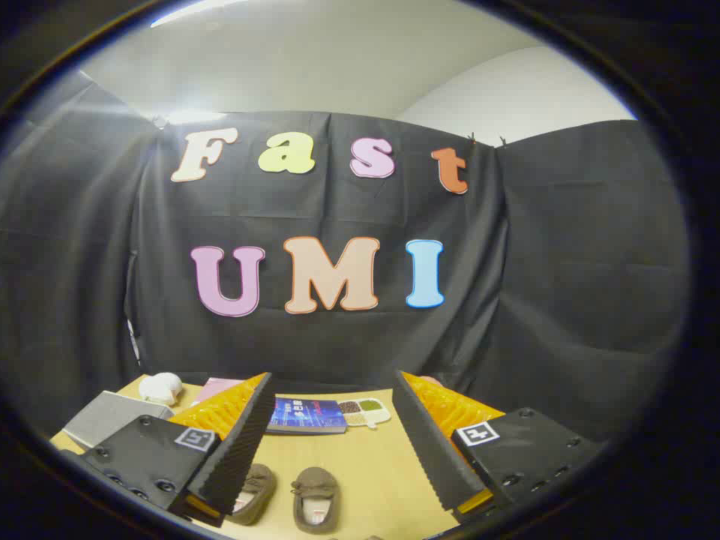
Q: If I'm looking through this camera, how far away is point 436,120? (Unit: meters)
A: Close to 1.500 meters.
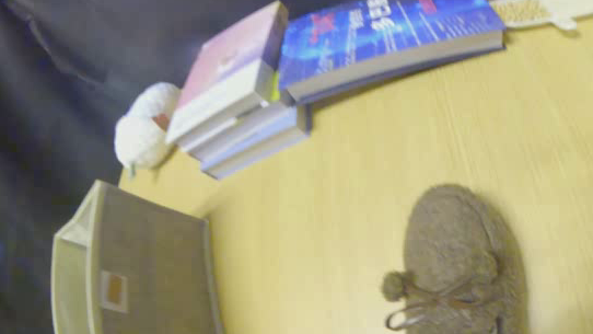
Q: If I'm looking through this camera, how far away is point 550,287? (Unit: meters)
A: Close to 0.202 meters.
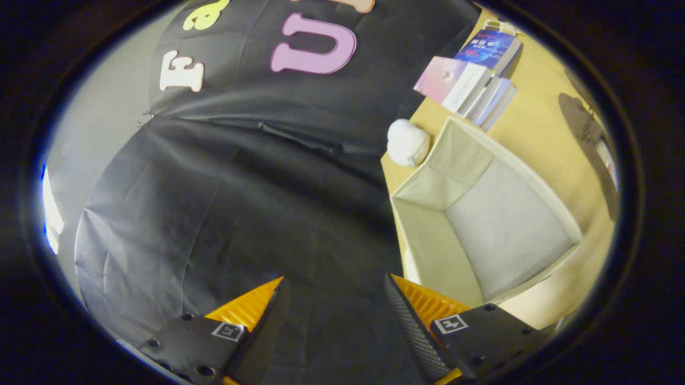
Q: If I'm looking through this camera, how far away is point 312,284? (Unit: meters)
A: Close to 0.487 meters.
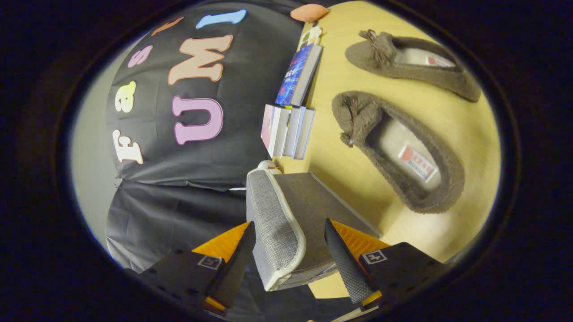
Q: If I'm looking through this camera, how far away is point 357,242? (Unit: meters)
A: Close to 0.091 meters.
